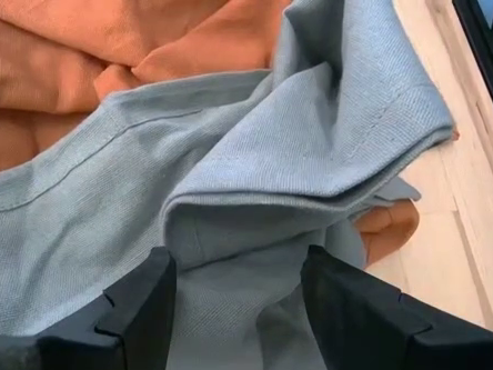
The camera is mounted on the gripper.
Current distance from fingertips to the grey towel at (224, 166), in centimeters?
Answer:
roughly 3.0 cm
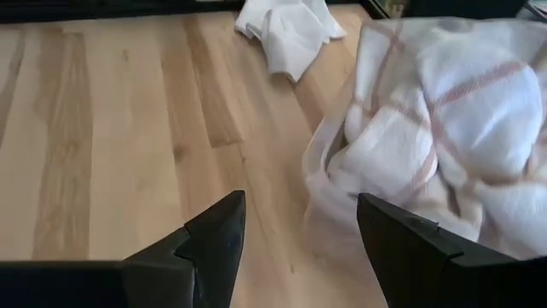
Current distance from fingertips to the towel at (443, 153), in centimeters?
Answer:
roughly 11.6 cm
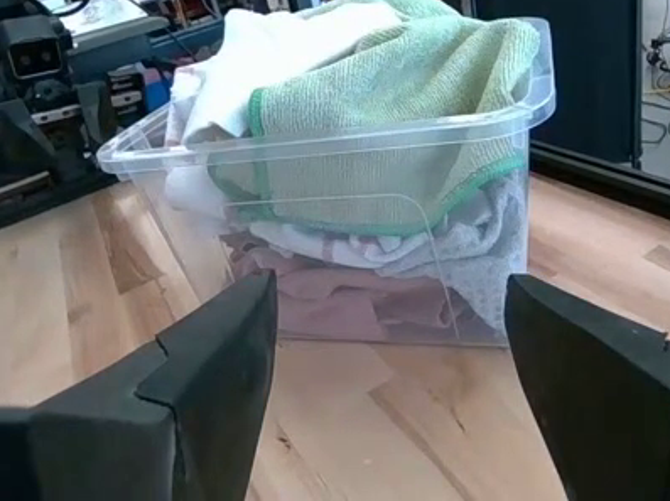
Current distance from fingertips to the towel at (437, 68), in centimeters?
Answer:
roughly 20.4 cm
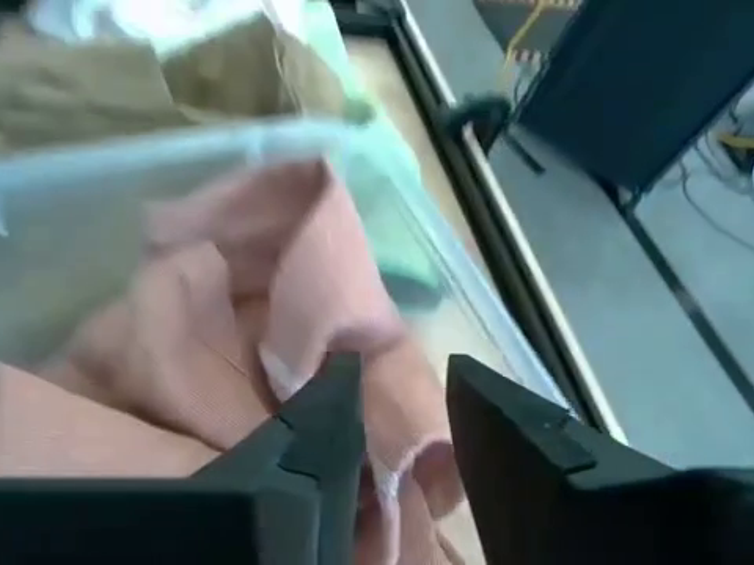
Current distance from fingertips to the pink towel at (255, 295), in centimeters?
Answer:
roughly 9.2 cm
